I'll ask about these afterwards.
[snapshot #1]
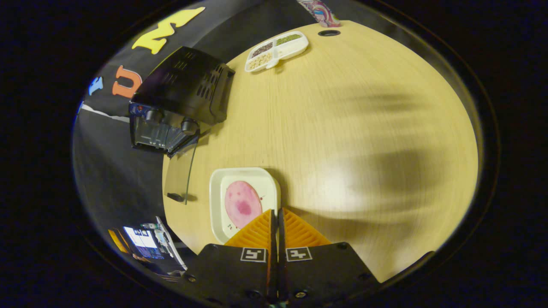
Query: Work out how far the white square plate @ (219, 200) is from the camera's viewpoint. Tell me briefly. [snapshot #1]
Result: Maybe 0.219 m.
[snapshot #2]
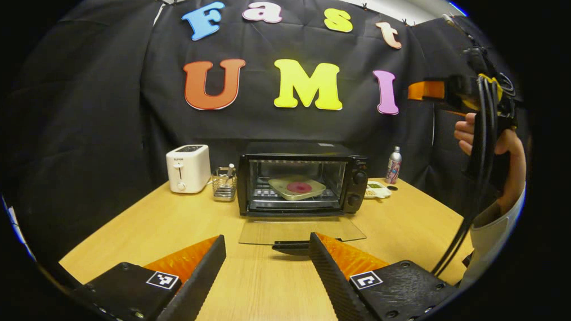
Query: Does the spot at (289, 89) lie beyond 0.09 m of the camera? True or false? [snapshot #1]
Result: true
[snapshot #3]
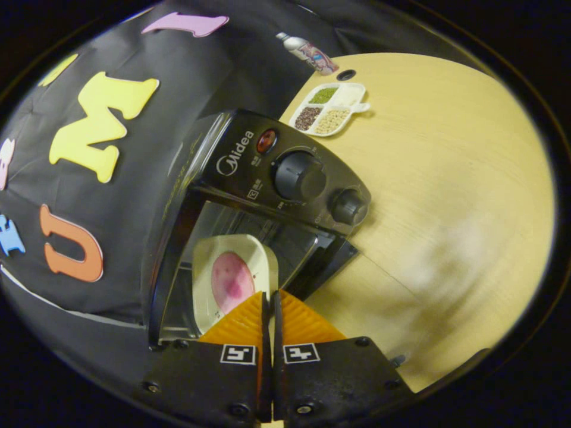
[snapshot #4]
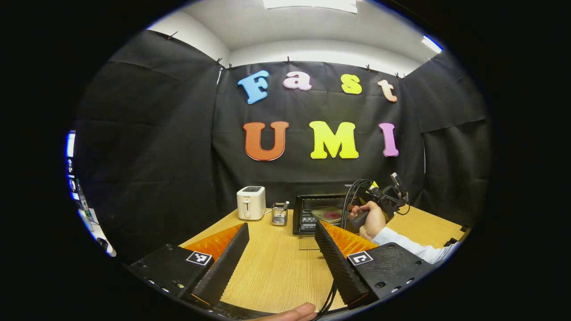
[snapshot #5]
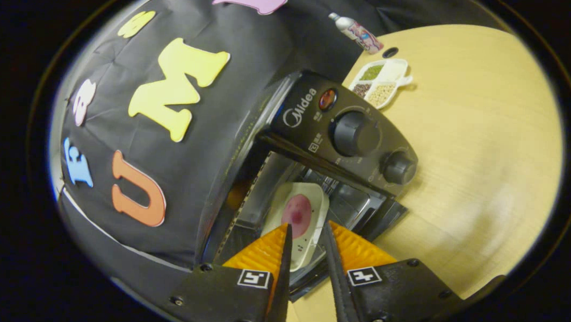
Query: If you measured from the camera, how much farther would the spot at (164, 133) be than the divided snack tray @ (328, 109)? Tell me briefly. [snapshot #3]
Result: Around 0.075 m, I think.
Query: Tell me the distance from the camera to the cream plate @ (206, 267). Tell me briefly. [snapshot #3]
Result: About 0.202 m.
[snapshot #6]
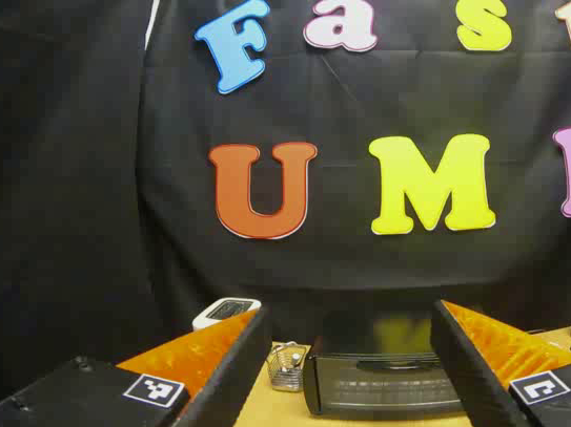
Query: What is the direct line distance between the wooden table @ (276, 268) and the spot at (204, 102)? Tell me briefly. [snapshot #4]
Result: 1.187 m
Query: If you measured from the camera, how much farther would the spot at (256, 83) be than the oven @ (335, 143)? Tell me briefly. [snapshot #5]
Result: Roughly 0.368 m farther from the camera.
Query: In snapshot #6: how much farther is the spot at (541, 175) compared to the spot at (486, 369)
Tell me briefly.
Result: The spot at (541, 175) sits 0.599 m further back.
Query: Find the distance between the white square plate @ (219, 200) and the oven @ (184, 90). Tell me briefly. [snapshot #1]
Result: Around 0.244 m, point to point.
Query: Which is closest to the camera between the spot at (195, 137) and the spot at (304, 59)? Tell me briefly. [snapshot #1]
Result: the spot at (304, 59)
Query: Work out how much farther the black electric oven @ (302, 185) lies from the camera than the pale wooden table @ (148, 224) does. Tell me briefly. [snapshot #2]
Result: The black electric oven @ (302, 185) is 0.194 m farther back.
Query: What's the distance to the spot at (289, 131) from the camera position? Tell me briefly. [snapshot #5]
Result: Roughly 0.107 m.
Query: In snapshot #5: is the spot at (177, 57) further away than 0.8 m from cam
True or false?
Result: false
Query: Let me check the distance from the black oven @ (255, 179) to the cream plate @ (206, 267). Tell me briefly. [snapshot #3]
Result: It comes to 0.148 m.
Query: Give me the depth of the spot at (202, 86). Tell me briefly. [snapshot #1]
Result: About 0.224 m.
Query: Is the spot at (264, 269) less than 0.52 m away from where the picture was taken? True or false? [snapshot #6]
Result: false
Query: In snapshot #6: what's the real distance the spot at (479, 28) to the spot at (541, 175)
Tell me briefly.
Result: roughly 0.529 m
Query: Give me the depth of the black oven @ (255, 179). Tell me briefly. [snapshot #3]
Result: 0.114 m from the camera.
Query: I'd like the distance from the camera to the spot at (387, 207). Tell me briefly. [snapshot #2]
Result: Roughly 0.510 m from the viewpoint.
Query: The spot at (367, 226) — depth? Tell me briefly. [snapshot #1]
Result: Approximately 0.100 m.
